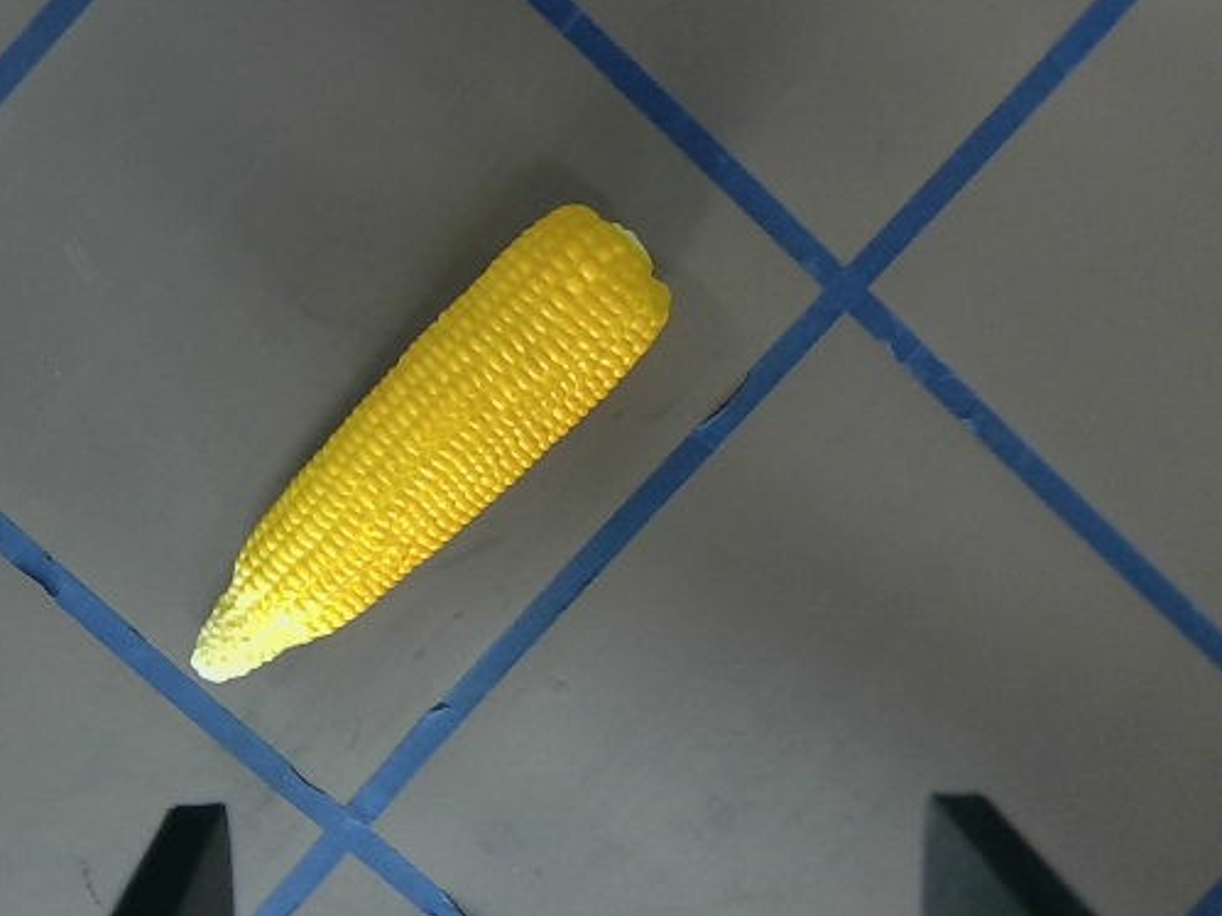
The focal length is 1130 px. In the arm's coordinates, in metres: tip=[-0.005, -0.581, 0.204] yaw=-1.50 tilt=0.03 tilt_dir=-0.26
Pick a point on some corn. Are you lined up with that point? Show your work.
Corn: pixel (566, 309)
Spot straight below the gripper: (512, 542)
Gap right in the image ≈ 0.013 m
Gap up in the image ≈ 0.075 m
Image right, in the arm's axes = (cos(yaw), sin(yaw)) = (cos(-1.50), sin(-1.50)) = (0.071, -0.997)
Image up, in the arm's axes = (-sin(yaw), cos(yaw)) = (0.997, 0.071)
Move = gap right * image right + gap up * image up = 0.013 * (0.071, -0.997) + 0.075 * (0.997, 0.071) = (0.076, -0.008) m
Target = tip + move = (-0.005, -0.581) + (0.076, -0.008) = (0.071, -0.589) m
Length of the move = sqrt(0.076^2 + (-0.008)^2) = 0.076 m
Lined up (within 0.02 m)? 0.076 >= 0.02, so no
